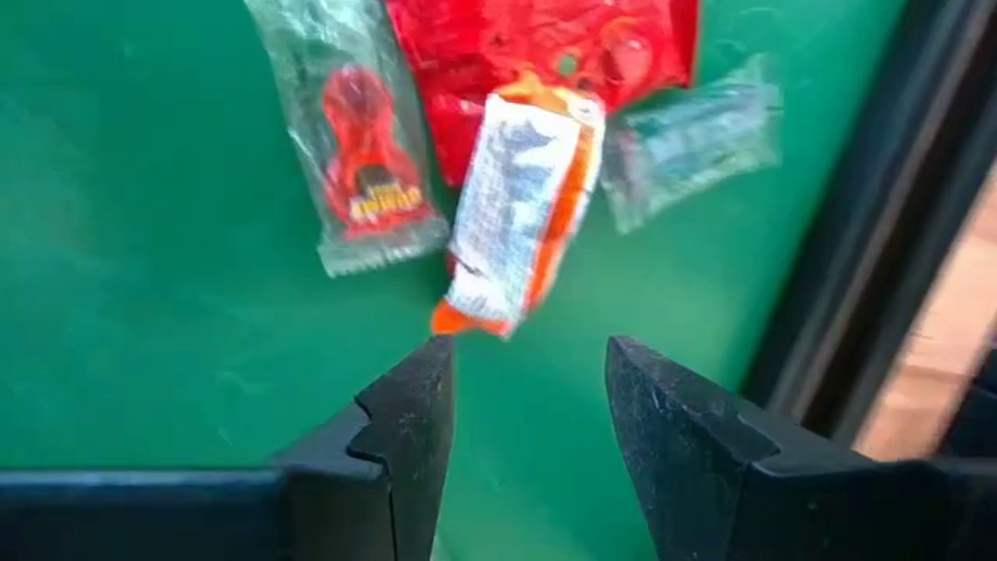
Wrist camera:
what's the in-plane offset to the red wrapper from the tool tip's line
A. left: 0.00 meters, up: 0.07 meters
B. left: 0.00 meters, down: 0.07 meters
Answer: A
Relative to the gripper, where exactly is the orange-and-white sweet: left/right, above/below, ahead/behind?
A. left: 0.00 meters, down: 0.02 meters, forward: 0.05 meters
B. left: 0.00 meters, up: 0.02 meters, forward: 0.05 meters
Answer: B
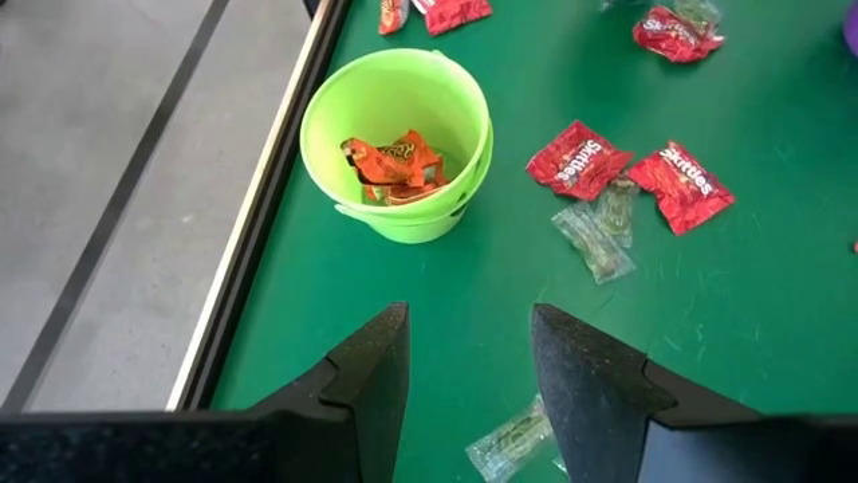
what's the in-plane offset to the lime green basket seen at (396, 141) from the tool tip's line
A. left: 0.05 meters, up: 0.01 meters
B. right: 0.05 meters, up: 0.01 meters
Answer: A
